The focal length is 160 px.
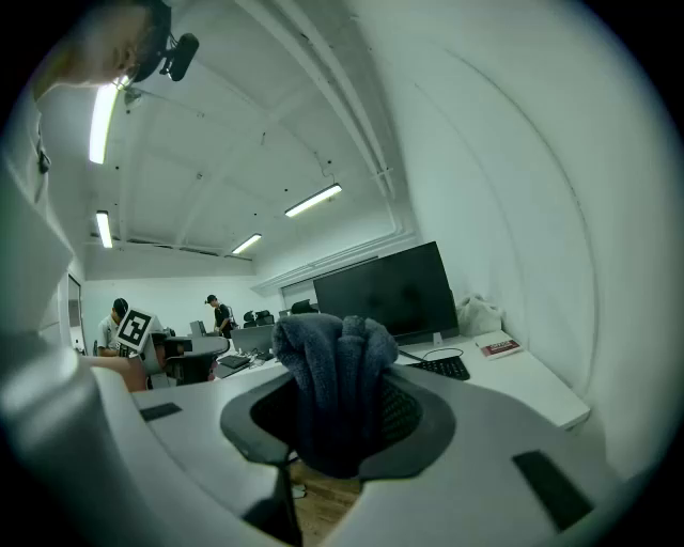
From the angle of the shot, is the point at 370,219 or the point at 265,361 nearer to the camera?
the point at 265,361

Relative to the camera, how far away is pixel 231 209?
3.047 meters

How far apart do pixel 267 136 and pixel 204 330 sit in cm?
338.6

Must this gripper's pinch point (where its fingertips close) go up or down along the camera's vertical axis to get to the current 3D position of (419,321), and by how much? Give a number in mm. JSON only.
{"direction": "down", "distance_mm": 123}

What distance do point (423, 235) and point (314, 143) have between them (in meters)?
2.537

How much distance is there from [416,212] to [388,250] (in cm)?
115.6

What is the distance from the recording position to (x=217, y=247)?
4355mm

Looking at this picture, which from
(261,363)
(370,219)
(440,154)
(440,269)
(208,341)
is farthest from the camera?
(370,219)

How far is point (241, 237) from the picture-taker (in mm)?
4355

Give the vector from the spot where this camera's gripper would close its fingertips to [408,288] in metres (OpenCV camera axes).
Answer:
(0.286, -0.009, 0.537)

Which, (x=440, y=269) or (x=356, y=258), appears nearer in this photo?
(x=440, y=269)

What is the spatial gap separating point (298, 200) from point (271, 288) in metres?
3.331

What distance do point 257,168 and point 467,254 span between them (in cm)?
316.7

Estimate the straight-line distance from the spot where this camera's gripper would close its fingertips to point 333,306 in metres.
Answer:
0.689

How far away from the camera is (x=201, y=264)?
398.3cm

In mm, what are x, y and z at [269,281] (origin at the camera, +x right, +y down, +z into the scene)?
(-2308, 100, 4934)

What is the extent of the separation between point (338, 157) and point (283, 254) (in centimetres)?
332.4

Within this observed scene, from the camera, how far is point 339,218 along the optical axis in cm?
404.1

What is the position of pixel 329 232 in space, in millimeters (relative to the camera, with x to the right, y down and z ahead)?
(-323, -1230, 4210)

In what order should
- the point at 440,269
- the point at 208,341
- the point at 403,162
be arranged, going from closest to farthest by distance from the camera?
the point at 208,341, the point at 440,269, the point at 403,162

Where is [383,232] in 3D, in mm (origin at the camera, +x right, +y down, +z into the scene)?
(966, -1077, 3634)

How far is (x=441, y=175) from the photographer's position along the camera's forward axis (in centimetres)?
89.1

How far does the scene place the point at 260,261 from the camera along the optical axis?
5.464 meters

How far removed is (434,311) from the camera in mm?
596

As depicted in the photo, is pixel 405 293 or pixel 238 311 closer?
pixel 405 293

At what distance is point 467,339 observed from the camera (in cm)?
60.7

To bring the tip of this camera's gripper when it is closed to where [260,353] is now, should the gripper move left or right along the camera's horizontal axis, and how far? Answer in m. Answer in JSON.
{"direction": "left", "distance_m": 0.713}
